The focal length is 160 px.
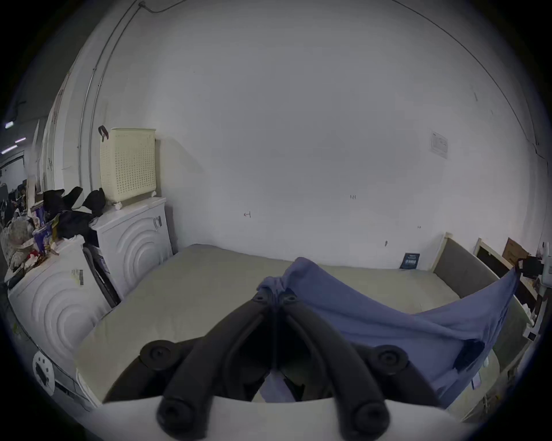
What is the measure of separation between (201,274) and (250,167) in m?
0.679

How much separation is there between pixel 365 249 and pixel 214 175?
1.122 metres

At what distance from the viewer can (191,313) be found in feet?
1.826

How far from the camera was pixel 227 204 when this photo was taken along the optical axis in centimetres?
103.3

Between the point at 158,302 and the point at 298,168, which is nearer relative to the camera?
the point at 158,302

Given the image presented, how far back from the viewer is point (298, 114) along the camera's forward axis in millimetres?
796

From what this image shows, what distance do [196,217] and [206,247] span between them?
9.26 inches

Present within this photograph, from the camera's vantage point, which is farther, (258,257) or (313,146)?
(258,257)

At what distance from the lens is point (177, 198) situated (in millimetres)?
1071

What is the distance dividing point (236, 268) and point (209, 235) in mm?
376

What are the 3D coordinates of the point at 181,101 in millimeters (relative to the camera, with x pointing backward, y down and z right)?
(-818, -848, -666)

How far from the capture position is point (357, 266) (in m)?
1.045

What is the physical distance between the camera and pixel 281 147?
2.866 ft

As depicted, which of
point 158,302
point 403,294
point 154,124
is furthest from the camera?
point 154,124

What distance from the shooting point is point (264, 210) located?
3.319 ft

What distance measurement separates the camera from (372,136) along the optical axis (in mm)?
769

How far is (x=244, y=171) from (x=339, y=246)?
2.536 ft

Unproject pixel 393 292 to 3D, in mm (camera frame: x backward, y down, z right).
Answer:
(-746, 427, 694)

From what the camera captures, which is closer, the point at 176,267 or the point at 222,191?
the point at 176,267

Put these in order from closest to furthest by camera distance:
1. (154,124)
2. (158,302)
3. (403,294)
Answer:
(158,302) → (403,294) → (154,124)

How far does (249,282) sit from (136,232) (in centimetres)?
72.1

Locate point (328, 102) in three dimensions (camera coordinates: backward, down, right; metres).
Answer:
(-0.746, -0.680, 0.298)

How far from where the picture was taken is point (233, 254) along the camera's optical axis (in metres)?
1.053
